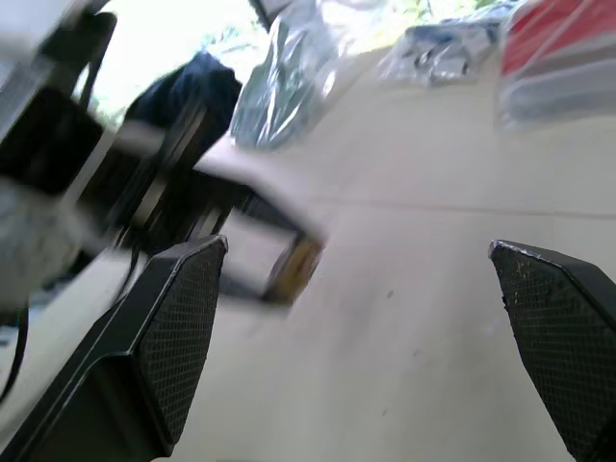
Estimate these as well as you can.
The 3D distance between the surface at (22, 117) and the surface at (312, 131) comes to 43.6 centimetres.
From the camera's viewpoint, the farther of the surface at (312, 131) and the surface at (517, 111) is the surface at (312, 131).
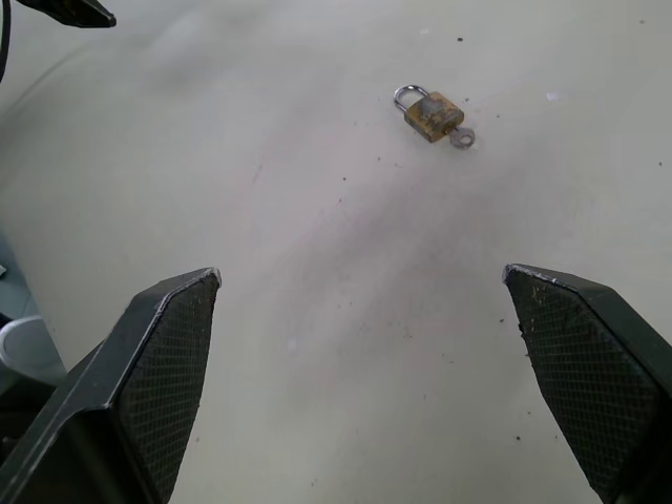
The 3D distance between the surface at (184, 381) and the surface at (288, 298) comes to 12.0 centimetres.
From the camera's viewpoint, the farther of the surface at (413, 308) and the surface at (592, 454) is the surface at (413, 308).
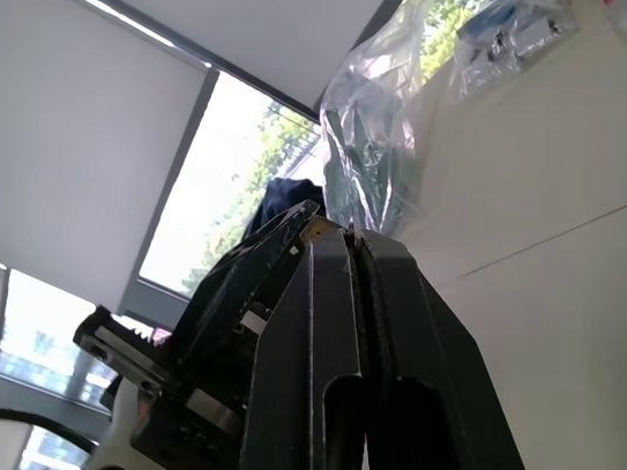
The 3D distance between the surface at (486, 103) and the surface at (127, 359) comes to 43.8 centimetres.
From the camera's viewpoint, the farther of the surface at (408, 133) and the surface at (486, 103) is the surface at (408, 133).
